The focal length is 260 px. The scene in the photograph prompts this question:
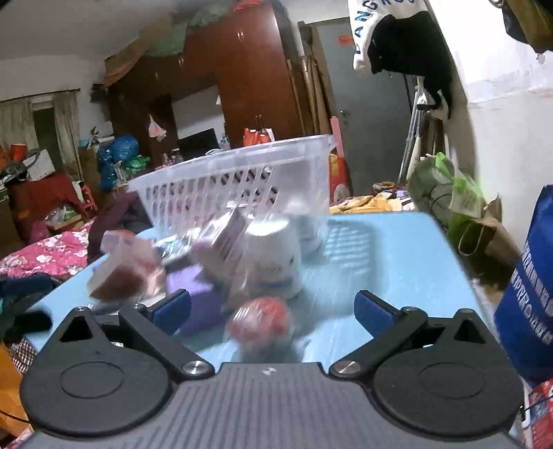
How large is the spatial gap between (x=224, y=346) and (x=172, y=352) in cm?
13.7

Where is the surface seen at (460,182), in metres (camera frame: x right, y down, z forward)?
(0.502, -0.131, 0.553)

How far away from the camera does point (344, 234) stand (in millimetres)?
338

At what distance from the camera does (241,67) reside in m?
2.193

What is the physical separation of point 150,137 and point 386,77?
2.862 metres

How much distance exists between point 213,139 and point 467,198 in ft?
9.162

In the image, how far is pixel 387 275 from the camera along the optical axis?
232 mm

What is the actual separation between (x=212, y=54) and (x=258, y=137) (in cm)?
110.6

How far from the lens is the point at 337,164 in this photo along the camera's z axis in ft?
8.120

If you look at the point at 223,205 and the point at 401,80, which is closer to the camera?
the point at 223,205

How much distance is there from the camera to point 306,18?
219.7 centimetres

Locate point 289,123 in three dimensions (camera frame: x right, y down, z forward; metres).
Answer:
(0.140, -1.014, 2.290)

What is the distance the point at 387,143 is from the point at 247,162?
2540mm

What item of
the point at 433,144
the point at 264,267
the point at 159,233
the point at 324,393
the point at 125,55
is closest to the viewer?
the point at 324,393

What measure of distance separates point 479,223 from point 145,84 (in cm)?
354.6

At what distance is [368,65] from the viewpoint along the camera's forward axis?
91.6 centimetres

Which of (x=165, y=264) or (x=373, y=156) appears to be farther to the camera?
(x=373, y=156)

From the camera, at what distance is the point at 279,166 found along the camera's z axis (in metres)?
0.253

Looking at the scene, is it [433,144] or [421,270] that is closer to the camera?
[421,270]

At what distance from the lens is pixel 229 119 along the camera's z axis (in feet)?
8.102

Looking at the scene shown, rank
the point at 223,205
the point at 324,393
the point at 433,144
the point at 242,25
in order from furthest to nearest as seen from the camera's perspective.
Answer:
1. the point at 242,25
2. the point at 433,144
3. the point at 223,205
4. the point at 324,393

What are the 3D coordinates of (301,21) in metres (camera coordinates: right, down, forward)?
(0.313, -2.403, 2.224)

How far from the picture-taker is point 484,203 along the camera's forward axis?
0.737 meters
